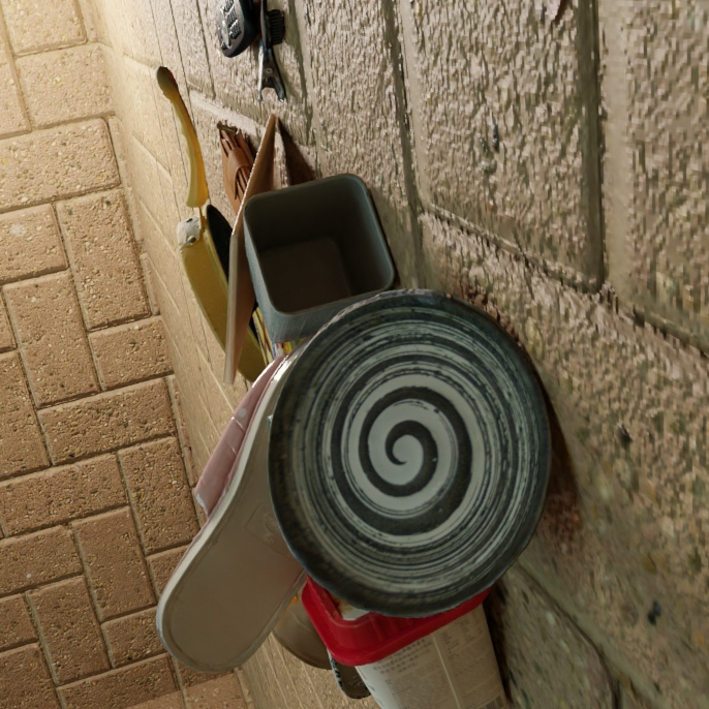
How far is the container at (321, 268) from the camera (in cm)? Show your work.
Edge pixels: (263, 192), (311, 335)
Real size ≈ 11.2 cm
Size in the image = √((311 - 263)² + (335 - 192)²) = 151 px
Focal length ≈ 950 px
Depth = focal length · real size / size in the image = 950 · 11.2 / 151 = 70.5 cm
